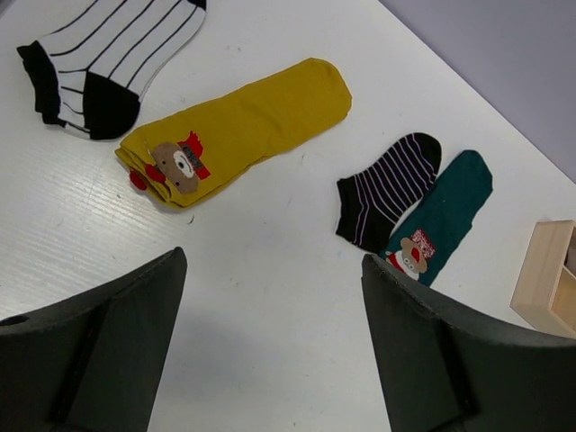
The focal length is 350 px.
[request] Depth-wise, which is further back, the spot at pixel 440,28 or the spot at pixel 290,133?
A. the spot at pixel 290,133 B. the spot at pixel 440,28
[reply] B. the spot at pixel 440,28
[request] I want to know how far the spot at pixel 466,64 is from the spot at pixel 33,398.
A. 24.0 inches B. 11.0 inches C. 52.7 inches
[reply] A. 24.0 inches
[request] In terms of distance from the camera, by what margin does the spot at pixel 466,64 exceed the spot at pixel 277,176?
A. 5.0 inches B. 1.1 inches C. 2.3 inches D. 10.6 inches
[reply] A. 5.0 inches
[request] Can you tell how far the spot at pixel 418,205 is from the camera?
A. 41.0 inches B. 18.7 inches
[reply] B. 18.7 inches
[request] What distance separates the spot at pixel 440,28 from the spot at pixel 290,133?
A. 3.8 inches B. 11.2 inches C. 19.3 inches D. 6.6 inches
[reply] B. 11.2 inches
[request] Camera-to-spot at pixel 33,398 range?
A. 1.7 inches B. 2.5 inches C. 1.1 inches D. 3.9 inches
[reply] B. 2.5 inches
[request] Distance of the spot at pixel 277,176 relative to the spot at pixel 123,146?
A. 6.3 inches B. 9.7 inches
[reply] A. 6.3 inches
